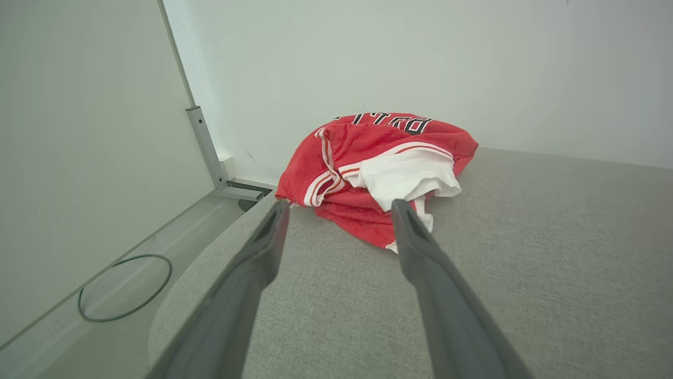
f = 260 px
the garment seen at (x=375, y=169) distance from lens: 28.3 centimetres.
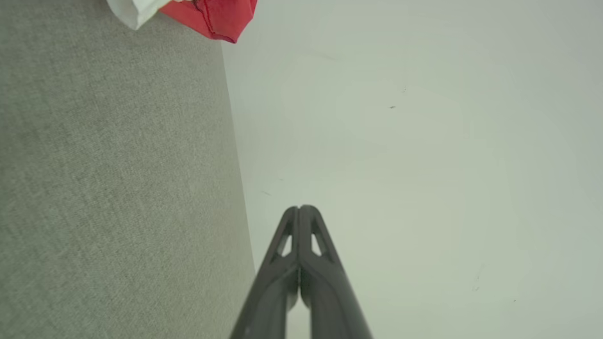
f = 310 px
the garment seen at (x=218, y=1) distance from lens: 21.7 centimetres.
